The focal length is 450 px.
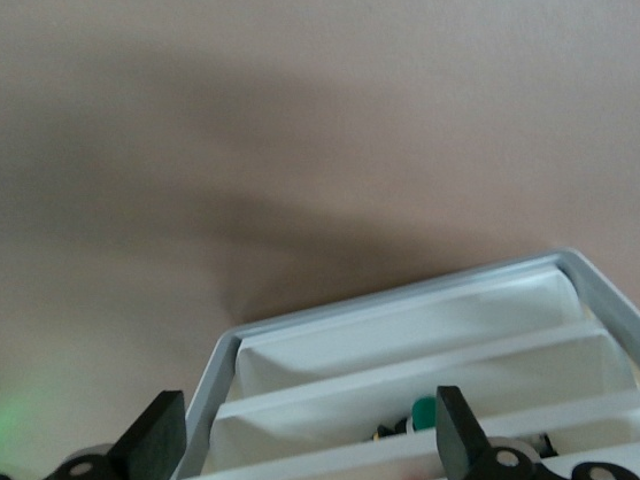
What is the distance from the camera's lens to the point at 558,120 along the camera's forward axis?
28.1cm

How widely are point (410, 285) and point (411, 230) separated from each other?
0.046 m

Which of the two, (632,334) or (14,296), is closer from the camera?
(632,334)

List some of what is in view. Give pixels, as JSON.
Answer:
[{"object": "drawer", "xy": [450, 378]}]

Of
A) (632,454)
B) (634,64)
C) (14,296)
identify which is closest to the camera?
(632,454)

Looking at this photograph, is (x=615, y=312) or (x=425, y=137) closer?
(x=615, y=312)

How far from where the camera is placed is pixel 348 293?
35.5 centimetres

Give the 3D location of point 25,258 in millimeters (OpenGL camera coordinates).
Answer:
(-234, -15, -364)

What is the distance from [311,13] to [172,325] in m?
0.268

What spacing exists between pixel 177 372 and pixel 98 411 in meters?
0.102

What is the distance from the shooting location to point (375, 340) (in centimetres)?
34.0

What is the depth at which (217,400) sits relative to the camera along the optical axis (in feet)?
1.005

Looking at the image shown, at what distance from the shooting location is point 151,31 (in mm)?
278

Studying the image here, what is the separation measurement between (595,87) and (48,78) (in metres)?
0.353

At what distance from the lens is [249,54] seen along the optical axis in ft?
0.917

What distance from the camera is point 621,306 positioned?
0.248 m

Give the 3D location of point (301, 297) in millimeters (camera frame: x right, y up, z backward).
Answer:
(-14, -47, -361)

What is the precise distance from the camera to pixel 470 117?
0.285 metres
